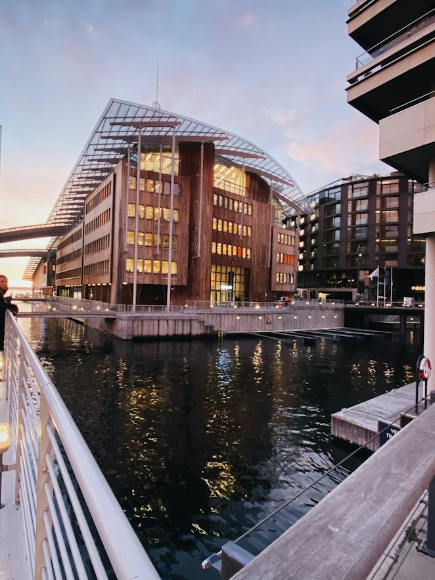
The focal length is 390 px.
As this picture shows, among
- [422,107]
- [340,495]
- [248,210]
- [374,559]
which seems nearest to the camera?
[374,559]

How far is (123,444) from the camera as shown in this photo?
42.3 feet

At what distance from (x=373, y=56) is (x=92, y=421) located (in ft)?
65.8

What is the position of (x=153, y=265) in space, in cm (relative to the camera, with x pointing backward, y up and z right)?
(-4488, 284, -777)

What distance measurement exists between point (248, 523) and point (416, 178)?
18.7m

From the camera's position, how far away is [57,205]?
2583 inches

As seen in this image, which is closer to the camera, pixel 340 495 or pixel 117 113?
pixel 340 495

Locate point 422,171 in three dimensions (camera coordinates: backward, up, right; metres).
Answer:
(-19.18, 5.60, 9.51)

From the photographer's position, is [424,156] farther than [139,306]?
No

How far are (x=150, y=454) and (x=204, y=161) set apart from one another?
4142cm

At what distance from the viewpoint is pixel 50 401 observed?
196 centimetres

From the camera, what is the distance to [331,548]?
1.50m

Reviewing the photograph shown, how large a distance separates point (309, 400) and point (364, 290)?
6805 centimetres

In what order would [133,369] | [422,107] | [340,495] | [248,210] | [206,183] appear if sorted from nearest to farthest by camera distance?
[340,495] < [422,107] < [133,369] < [206,183] < [248,210]

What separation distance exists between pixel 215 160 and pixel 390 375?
115 ft

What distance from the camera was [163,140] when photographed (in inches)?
1740

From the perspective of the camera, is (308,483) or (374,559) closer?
(374,559)

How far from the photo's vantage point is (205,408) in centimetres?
1754

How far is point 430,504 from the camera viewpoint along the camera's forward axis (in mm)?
3583

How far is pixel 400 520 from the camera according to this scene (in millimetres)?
1755

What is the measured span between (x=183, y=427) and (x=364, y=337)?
4151 cm

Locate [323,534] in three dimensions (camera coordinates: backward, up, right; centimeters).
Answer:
(-156, -97, 41)

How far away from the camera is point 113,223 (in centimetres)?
4572
